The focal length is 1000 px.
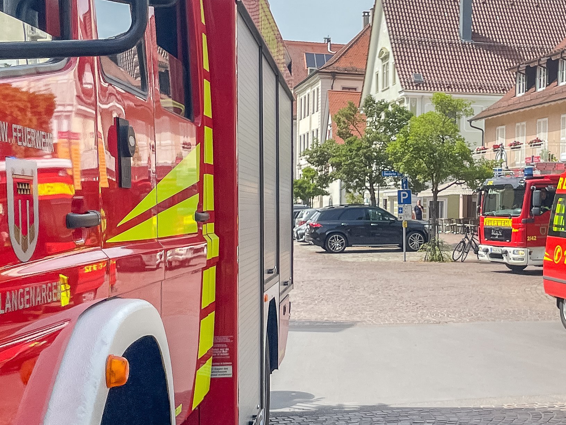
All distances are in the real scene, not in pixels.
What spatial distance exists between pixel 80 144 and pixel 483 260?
27718 millimetres

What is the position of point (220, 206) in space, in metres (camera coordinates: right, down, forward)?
(-0.26, -0.03, 4.29)

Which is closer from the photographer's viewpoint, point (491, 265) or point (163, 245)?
point (163, 245)

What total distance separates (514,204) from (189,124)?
77.2 feet

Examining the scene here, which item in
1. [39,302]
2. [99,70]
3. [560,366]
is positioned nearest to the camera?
[39,302]

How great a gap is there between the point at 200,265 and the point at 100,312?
1.35 meters

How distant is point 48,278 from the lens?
2.33 meters

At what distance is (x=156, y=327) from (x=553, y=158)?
133 feet

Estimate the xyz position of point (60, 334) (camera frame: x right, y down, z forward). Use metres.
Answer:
(-0.51, 0.28, 2.37)

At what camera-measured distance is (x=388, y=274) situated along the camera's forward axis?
23641 mm

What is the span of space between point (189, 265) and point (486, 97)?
171ft

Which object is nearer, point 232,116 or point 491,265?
point 232,116

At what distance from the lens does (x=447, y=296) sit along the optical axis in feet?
59.9

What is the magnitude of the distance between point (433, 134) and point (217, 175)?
27046 mm

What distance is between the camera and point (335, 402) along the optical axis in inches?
327

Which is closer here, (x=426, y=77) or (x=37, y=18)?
(x=37, y=18)

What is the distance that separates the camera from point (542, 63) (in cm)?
4407

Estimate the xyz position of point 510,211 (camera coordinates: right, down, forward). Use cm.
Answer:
(606, -3, 2616)

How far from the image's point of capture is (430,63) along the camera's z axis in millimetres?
55099

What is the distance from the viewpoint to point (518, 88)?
4709cm

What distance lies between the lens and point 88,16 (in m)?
2.68

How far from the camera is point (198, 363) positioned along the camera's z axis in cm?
393

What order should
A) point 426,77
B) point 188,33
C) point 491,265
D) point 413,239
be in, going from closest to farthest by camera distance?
1. point 188,33
2. point 491,265
3. point 413,239
4. point 426,77
